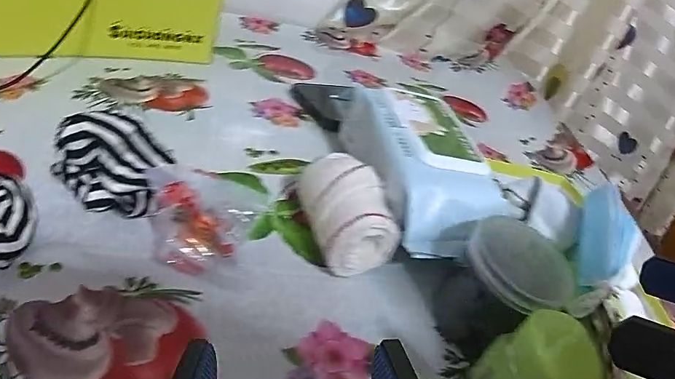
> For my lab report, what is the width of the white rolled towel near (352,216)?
4.6 centimetres.
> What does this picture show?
A gripper reaches over a table with a fruit and flower patterned cover, which holds black-and-white striped fabric items, a small clear plastic bag, a white roll, a light blue pack of wipes and some containers.
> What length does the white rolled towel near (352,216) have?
7.4 centimetres.
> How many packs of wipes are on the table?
One pack
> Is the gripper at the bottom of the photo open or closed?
The gripper is open.
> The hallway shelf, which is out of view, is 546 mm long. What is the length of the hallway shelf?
546 mm
